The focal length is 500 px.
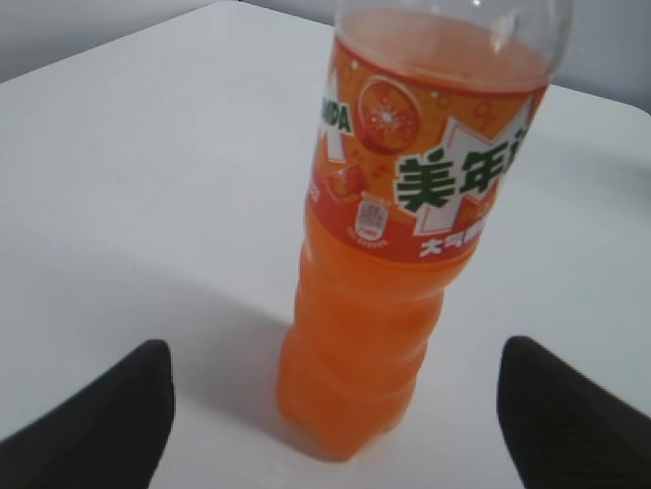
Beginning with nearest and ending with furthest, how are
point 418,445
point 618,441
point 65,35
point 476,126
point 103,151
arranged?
point 618,441, point 476,126, point 418,445, point 103,151, point 65,35

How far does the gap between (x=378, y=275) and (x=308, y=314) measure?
44mm

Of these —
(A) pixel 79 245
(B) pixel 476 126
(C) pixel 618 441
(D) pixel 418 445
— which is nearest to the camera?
(C) pixel 618 441

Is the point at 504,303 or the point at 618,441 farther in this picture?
the point at 504,303

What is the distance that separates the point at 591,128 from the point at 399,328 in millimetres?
457

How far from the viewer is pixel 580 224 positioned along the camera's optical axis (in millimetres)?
377

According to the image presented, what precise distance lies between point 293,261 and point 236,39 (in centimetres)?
40.5

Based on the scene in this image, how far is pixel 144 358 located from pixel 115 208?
0.24 meters

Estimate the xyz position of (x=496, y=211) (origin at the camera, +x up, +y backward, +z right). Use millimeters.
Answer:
(13, -378, 129)

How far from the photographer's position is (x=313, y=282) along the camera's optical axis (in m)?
0.17

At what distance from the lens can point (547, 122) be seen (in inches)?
20.58

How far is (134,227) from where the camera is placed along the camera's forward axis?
1.021 feet

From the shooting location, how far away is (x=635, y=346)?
0.28m

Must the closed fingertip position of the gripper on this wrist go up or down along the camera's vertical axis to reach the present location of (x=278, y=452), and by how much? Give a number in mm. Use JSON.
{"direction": "down", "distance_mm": 58}

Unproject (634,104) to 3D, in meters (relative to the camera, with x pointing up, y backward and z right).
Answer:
(0.148, -0.605, 0.370)

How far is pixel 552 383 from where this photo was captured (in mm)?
95

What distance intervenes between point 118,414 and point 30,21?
521 mm

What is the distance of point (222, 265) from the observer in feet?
0.97

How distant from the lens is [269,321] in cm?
26.5

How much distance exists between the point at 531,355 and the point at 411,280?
4.7 centimetres

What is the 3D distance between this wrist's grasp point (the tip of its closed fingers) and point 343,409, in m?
0.08

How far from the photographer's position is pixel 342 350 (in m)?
0.18

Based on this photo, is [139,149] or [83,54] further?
[83,54]

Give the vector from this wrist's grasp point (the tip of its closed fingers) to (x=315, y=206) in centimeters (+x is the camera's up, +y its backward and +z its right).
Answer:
(4.2, -3.4, -0.6)

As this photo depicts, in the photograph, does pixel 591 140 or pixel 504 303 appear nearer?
pixel 504 303

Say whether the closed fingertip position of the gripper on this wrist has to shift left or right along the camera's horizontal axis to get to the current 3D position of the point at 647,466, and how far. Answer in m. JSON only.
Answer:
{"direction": "right", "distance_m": 0.042}

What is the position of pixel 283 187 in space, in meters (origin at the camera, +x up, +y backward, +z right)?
(0.029, -0.367, -0.031)
